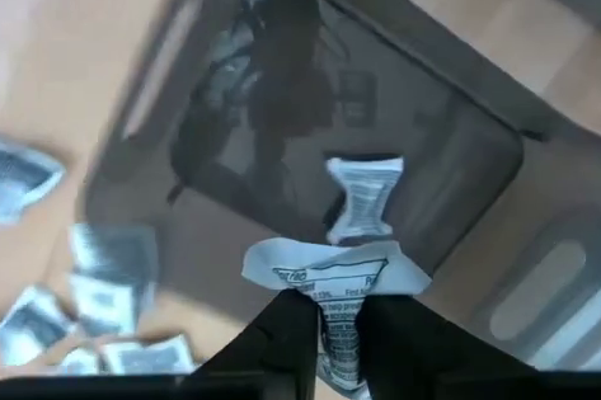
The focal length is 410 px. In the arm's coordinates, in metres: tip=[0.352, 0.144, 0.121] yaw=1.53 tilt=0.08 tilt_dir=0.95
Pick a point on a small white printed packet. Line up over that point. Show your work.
Small white printed packet: pixel (332, 272)
Spot straight below the gripper: (332, 284)
Gap right in the image ≈ -0.003 m
Gap up in the image ≈ 0.013 m
Image right, in the arm's axes = (cos(yaw), sin(yaw)) = (cos(1.53), sin(1.53)) = (0.041, 0.999)
Image up, in the arm's axes = (-sin(yaw), cos(yaw)) = (-0.999, 0.041)
Move = gap right * image right + gap up * image up = -0.003 * (0.041, 0.999) + 0.013 * (-0.999, 0.041) = (-0.013, -0.002) m
Target = tip + move = (0.352, 0.144) + (-0.013, -0.002) = (0.339, 0.142) m
Distance to move = sqrt((-0.013)^2 + (-0.002)^2) = 0.013 m
Lined up to begin with (within 0.02 m)? 0.013 < 0.02, so yes
